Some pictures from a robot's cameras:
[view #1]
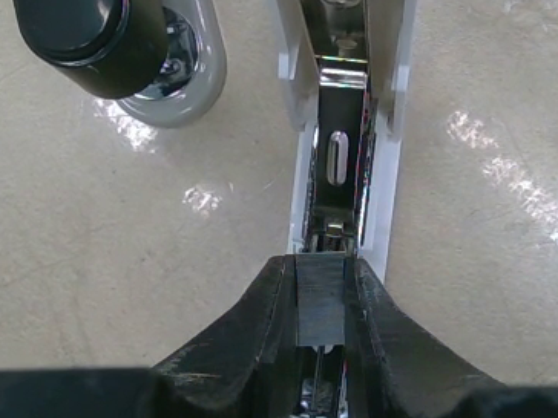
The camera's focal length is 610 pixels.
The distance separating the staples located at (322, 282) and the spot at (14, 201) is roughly 115mm.
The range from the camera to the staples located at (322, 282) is 147mm.
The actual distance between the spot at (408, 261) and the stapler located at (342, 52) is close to 80mm.
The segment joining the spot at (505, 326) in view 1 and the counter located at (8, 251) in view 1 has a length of 161mm.
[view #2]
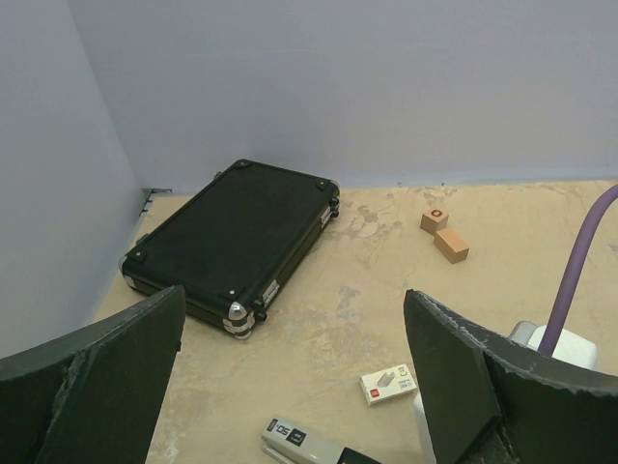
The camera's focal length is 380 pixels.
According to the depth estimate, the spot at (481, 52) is 584mm from the camera.
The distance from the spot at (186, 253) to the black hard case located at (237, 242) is 69mm.
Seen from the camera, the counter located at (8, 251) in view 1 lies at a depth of 206mm.
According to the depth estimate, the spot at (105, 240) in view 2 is 620mm from the camera.
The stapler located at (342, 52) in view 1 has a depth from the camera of 123mm.
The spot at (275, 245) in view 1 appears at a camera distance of 189mm.
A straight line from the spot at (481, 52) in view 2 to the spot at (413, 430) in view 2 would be 549mm long.
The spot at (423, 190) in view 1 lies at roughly 179mm from the camera.
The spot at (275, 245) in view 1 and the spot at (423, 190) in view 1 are 49mm apart.
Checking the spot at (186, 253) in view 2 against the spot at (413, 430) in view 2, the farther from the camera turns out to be the spot at (186, 253) in view 2.
